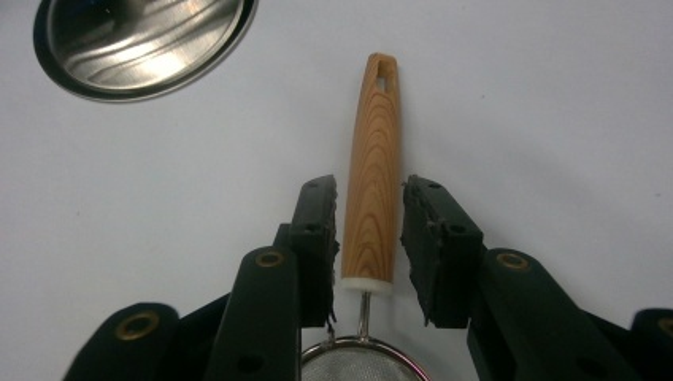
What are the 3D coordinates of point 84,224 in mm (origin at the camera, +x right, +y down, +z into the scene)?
(-131, 18, 178)

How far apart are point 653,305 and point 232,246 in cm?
18.7

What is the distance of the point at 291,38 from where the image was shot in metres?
0.205

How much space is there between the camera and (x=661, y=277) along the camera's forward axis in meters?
0.148

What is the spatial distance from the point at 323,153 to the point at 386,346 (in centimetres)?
9.6

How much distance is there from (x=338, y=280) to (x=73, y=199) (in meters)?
0.149

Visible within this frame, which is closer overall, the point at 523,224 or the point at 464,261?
the point at 464,261

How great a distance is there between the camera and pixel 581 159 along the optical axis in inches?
6.57

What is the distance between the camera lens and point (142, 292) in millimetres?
164

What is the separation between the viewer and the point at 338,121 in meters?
0.185

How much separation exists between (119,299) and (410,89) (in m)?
0.181

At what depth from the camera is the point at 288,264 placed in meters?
0.070

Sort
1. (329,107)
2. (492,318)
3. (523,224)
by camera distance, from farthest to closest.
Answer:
1. (329,107)
2. (523,224)
3. (492,318)

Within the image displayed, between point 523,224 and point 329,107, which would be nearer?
point 523,224

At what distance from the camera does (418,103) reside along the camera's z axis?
184mm

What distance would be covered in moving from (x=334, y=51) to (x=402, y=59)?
39 mm

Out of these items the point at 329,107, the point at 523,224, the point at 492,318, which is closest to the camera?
the point at 492,318

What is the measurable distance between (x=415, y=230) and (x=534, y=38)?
164 mm

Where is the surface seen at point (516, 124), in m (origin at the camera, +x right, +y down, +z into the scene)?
(0.092, -0.033, 0.176)

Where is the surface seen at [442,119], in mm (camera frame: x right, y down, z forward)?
(55, -37, 180)

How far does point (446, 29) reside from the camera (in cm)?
19.8

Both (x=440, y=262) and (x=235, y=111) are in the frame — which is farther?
(x=235, y=111)

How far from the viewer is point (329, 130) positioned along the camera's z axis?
7.21 inches
